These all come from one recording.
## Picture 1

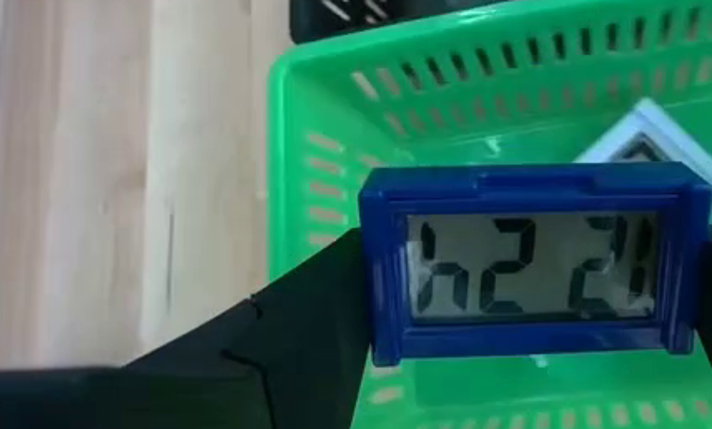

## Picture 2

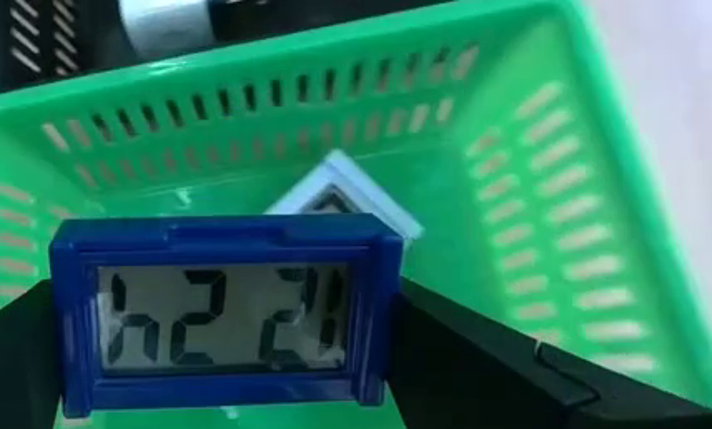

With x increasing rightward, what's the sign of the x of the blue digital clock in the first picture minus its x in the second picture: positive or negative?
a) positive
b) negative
a) positive
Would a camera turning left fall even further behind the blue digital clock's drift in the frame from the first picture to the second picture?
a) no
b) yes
a) no
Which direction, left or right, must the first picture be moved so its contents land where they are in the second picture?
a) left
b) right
a) left
